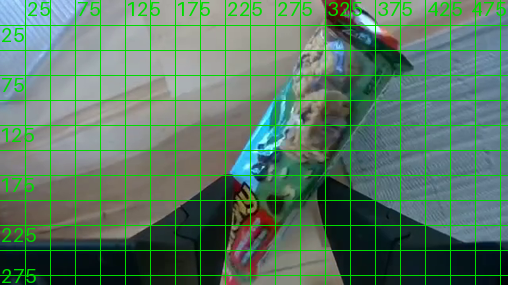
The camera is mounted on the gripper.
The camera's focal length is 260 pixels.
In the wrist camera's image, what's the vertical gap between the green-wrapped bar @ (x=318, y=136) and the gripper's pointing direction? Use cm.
up by 2.9 cm

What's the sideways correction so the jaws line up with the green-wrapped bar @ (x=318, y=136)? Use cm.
right by 1.1 cm

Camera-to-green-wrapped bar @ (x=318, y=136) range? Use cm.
roughly 8.4 cm

